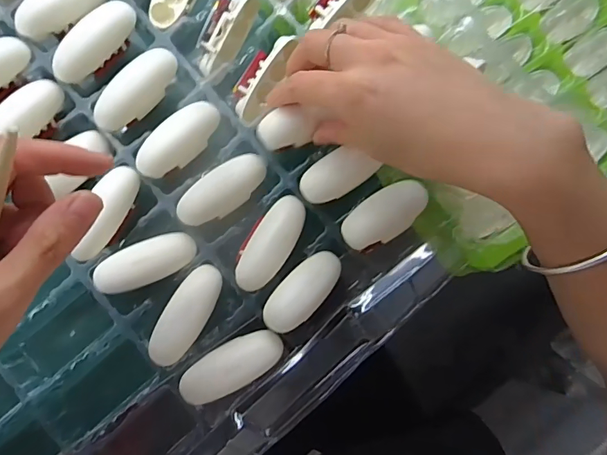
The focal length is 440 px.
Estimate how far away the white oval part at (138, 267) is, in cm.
28.0
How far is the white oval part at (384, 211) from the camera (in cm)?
27.5
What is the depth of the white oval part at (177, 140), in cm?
29.3
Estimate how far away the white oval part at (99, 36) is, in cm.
29.3
